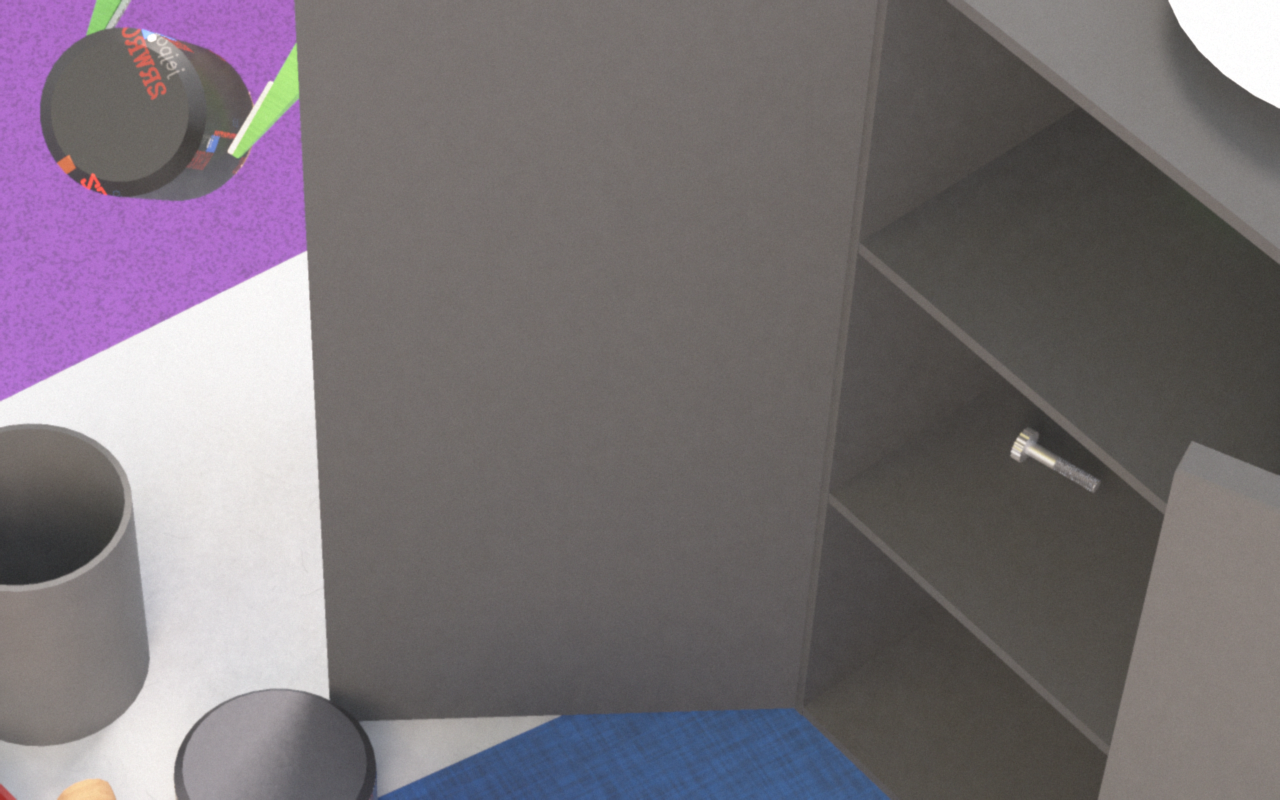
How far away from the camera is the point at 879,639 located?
1591 mm

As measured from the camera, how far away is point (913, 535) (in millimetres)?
1455

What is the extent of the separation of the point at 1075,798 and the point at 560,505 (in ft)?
0.89

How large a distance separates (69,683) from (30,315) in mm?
1361

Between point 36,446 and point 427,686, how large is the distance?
196 mm

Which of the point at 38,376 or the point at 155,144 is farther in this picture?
the point at 38,376

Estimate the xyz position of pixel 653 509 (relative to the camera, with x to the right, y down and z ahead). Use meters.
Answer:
(0.005, 0.045, 1.472)

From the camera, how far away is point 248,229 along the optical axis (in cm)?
292.7

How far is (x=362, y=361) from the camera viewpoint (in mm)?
1391

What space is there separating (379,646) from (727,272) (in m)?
0.27

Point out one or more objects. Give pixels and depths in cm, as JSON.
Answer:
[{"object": "bolt", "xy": [1050, 459], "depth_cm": 147.1}]

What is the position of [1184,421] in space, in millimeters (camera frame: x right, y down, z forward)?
(196, 8, 1303)

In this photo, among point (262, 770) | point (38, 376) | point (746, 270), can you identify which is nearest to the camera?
point (746, 270)

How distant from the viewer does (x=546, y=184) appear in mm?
1322

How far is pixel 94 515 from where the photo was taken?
1.57 metres

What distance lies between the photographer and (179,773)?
1513 millimetres

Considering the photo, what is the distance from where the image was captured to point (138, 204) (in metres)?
2.94

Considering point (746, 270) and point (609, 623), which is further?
point (609, 623)
